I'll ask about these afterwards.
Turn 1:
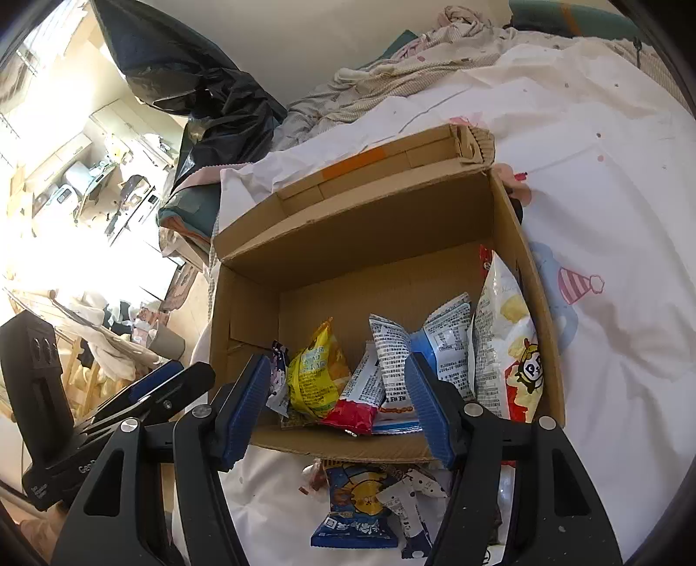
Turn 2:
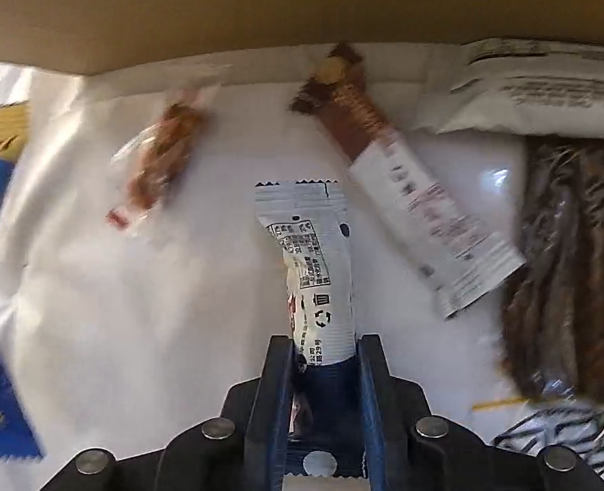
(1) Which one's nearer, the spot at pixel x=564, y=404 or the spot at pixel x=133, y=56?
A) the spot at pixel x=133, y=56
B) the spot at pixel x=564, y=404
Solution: B)
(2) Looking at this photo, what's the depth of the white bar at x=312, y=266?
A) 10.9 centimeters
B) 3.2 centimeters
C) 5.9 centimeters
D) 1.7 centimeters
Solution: A)
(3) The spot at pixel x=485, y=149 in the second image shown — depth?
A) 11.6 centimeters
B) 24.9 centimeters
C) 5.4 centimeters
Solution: A)
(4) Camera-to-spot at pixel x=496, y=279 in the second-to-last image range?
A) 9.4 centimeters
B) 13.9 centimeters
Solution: B)
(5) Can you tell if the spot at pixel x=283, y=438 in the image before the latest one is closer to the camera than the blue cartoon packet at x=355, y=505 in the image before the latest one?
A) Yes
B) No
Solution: B)
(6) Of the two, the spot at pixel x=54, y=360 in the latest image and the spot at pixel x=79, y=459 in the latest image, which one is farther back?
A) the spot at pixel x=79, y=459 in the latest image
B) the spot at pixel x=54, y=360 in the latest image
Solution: B)
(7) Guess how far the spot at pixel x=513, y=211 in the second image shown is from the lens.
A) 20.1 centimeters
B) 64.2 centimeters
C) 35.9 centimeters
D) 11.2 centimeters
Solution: D)
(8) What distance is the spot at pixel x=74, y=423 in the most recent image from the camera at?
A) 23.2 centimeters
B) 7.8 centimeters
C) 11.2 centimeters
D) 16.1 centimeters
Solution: D)
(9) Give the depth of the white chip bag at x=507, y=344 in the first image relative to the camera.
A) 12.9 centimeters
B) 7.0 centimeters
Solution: A)
